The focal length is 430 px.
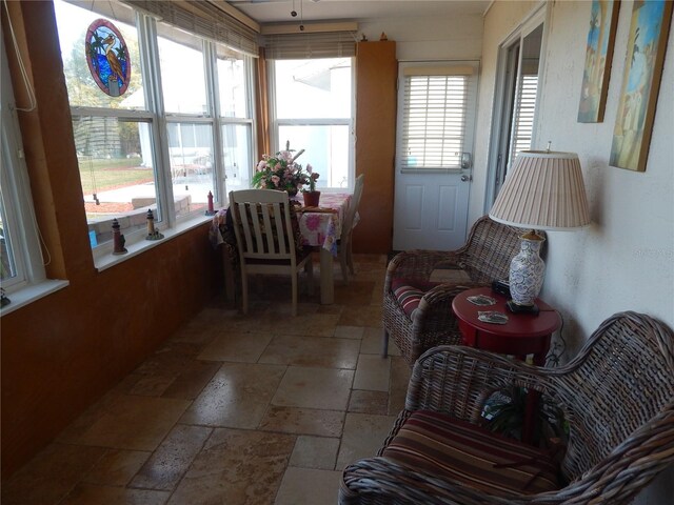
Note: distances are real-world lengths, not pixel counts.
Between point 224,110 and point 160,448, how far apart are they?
9.67 feet

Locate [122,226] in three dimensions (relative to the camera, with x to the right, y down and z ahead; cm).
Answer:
(-127, -15, 256)

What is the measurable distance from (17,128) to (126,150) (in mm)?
789

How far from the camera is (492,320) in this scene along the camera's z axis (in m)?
1.60

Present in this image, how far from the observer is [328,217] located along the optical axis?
324 cm

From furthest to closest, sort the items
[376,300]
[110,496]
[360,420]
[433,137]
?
1. [433,137]
2. [376,300]
3. [360,420]
4. [110,496]

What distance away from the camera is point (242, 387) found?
2330 mm

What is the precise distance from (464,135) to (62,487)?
164 inches

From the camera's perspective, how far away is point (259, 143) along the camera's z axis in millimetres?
4613

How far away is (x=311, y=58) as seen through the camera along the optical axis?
4402 millimetres

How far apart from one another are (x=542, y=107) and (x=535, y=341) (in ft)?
4.35

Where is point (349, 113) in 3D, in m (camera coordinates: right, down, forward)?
(0.13, -1.48, 4.59)

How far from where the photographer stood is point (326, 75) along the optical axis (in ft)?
14.9

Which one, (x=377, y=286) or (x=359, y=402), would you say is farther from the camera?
(x=377, y=286)

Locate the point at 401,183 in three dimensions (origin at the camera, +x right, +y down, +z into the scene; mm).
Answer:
(686, -731, 4582)

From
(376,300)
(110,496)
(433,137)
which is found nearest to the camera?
(110,496)

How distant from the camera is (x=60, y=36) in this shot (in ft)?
6.57

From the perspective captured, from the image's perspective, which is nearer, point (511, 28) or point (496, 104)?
point (511, 28)

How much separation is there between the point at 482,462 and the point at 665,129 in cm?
103

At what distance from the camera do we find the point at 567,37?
195 centimetres

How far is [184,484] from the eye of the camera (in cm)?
169

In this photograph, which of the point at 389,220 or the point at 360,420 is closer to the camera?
the point at 360,420

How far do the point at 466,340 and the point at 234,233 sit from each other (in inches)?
78.7
